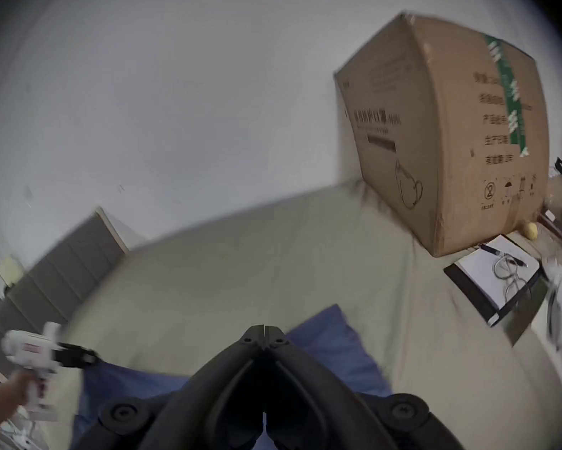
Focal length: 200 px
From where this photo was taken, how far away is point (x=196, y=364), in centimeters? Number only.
30
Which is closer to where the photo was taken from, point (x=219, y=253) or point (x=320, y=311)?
point (x=320, y=311)
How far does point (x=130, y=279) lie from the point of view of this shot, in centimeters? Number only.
71
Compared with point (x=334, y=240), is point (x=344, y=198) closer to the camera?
no
